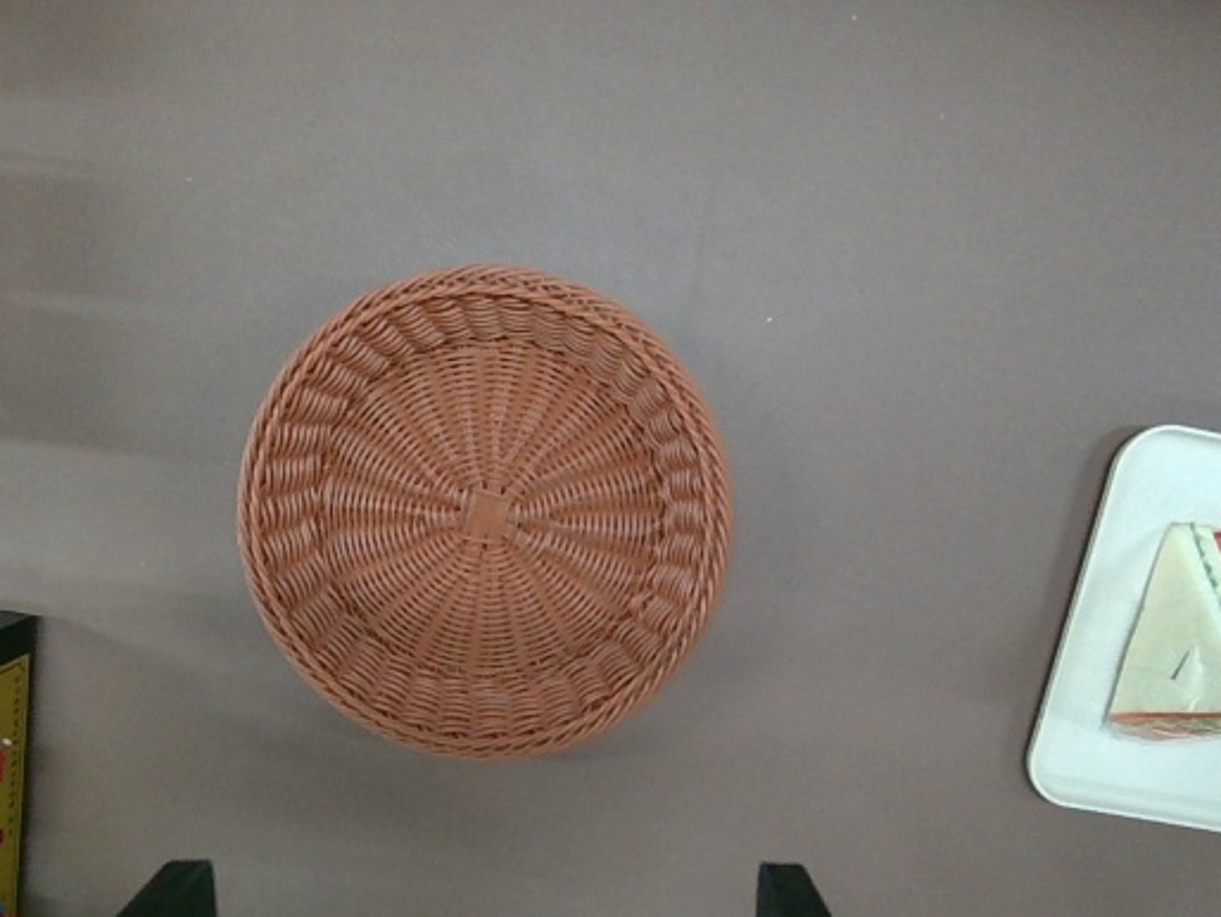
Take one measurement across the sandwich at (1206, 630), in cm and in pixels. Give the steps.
Real size ≈ 13.8 cm
Edge pixels: (1206, 526), (1206, 735)
Apparent size = 735 − 526 = 209 px
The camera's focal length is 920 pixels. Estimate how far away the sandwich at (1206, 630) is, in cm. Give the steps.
Depth = focal length × real size ÷ apparent size = 920 × 13.8 ÷ 209 = 60.7 cm
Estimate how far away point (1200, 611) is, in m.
0.602
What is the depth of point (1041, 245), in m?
0.578
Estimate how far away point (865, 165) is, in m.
0.567
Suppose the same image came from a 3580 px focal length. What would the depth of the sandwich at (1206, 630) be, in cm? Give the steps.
Depth = focal length × real size ÷ apparent size = 3580 × 13.8 ÷ 209 = 236.4 cm
